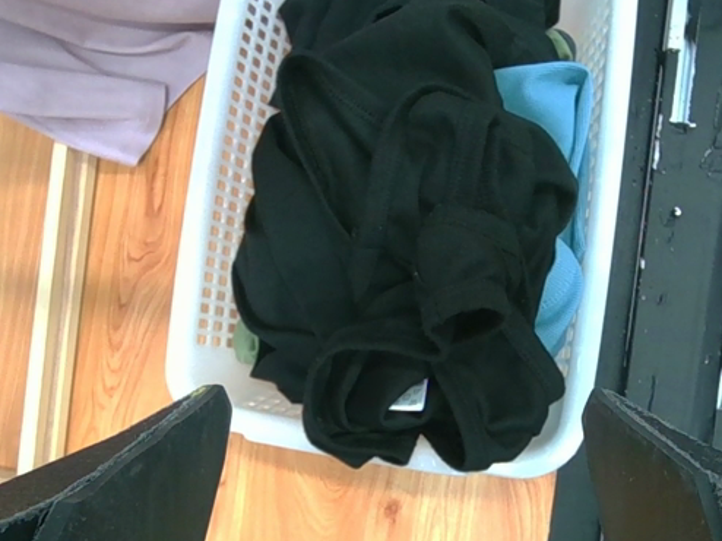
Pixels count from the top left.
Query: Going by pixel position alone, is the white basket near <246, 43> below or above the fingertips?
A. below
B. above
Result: B. above
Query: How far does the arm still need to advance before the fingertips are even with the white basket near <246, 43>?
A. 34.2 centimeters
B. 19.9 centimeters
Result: A. 34.2 centimeters
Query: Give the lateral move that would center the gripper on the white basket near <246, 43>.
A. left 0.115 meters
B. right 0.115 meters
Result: A. left 0.115 meters
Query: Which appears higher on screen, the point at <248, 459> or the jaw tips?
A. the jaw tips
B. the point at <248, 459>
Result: A. the jaw tips
